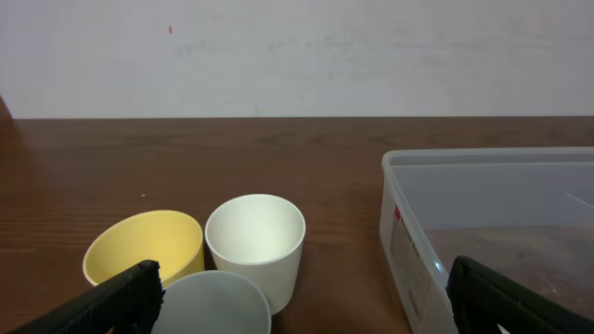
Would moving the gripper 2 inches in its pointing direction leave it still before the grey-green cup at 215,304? Yep.
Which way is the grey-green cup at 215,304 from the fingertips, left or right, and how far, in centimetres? 6 centimetres left.
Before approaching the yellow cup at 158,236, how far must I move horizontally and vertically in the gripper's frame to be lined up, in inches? 5 inches left / 4 inches down.
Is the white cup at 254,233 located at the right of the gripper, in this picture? Nope.
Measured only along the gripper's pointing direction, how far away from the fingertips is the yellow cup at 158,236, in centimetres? Around 13 centimetres.
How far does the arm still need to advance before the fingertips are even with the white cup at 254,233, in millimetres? Around 152 millimetres.
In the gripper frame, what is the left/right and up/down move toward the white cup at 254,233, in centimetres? 4 centimetres left / 10 centimetres down.
